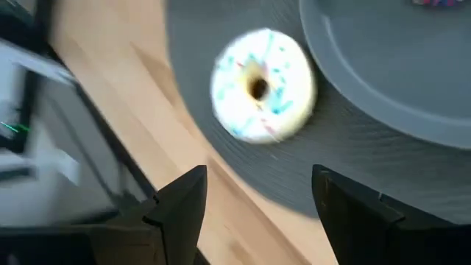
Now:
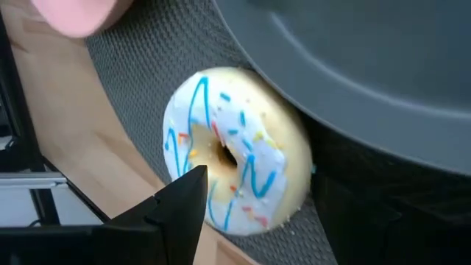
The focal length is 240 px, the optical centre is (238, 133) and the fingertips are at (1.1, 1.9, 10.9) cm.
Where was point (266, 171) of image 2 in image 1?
[285, 99]
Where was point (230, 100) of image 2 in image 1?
[284, 52]
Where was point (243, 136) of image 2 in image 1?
[282, 75]
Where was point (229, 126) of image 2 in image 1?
[275, 66]
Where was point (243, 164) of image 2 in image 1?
[274, 92]
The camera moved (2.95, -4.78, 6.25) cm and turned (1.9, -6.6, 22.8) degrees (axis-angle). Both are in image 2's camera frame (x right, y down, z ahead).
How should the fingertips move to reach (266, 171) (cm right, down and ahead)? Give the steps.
In image 1: (285, 99)
Lens distortion: small
With the camera's turn undone = (285, 99) rotated by (-1.9, 6.6, -22.8) degrees = (298, 85)
Parallax in y = 85 - 171 = -86 px
Pixels from centre = 85 - 133 = -48 px
Depth = (focal length * move down - pixels from centre * move ahead) / parallax = (240 * (-4.78) - (-48) * 6.25) / (-86) = (-1147.2 - (-300)) / (-86) = -847.2 / (-86) = 9.9 cm
Right of the camera = (x - centre x) * depth / focal length = (266 - 238) * 9.9 / 240 = 1.2 cm
Down from the camera = (y - centre y) * depth / focal length = (171 - 133) * 9.9 / 240 = 1.6 cm
From the fingertips = (right, down, depth) - fingertips = (1.2, 1.6, 9.9) - (1.1, 1.9, 10.9) = (0.1, -0.3, -1.0) cm
Would closing now pinch that exact spot? yes
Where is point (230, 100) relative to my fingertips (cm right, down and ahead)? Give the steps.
In image 1: (284, 52)
Lens distortion: small
With the camera's turn undone = (284, 52) rotated by (-1.9, 6.6, -22.8) degrees = (278, 42)
Parallax in y = 42 - 100 = -58 px
Pixels from centre = 42 - 133 = -91 px
Depth = (focal length * move down - pixels from centre * move ahead) / parallax = (240 * (-4.78) - (-91) * 6.25) / (-58) = (-1147.2 - (-568.75)) / (-58) = -578.45 / (-58) = 10.0 cm
Right of the camera = (x - centre x) * depth / focal length = (230 - 238) * 10.0 / 240 = -0.3 cm
Down from the camera = (y - centre y) * depth / focal length = (100 - 133) * 10.0 / 240 = -1.4 cm
From the fingertips = (right, down, depth) - fingertips = (-0.3, -1.4, 10.0) - (1.1, 1.9, 10.9) = (-1.4, -3.3, -0.9) cm
Would closing now pinch that exact spot? no
